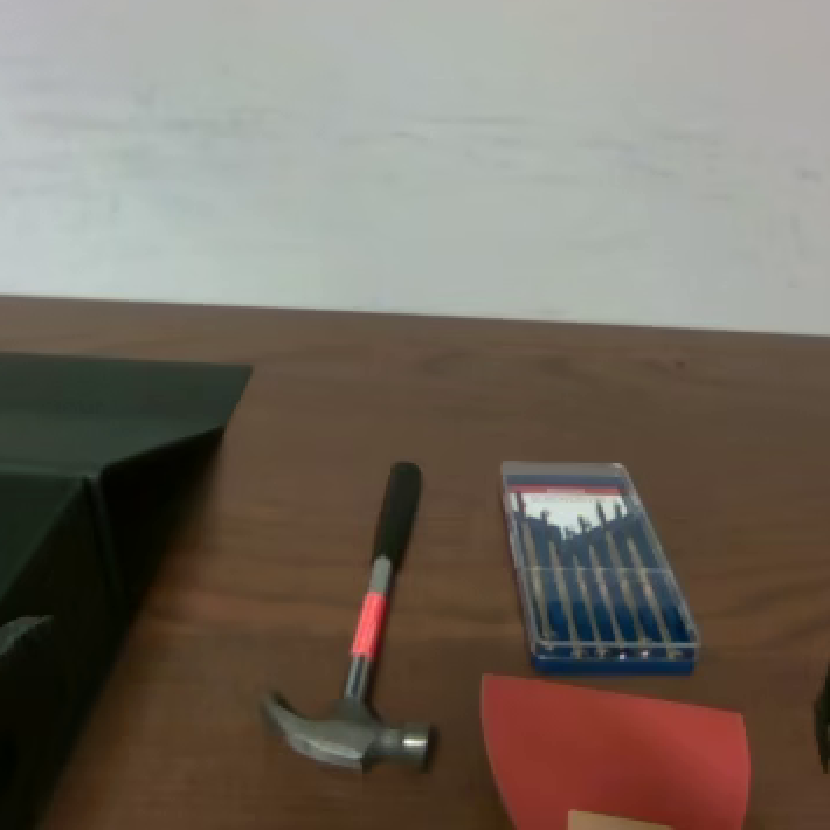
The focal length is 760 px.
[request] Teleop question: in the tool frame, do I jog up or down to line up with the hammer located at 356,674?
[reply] down
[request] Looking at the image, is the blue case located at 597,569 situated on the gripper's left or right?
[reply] right
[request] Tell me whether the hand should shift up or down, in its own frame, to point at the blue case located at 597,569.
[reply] down
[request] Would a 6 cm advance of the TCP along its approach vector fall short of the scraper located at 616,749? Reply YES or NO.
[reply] YES
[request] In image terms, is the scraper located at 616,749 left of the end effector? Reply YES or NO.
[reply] NO
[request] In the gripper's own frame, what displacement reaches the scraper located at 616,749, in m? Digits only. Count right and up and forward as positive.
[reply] 0.067, -0.148, 0.119
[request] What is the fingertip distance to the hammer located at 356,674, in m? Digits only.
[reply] 0.210
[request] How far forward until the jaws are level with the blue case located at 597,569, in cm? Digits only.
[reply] 21.9
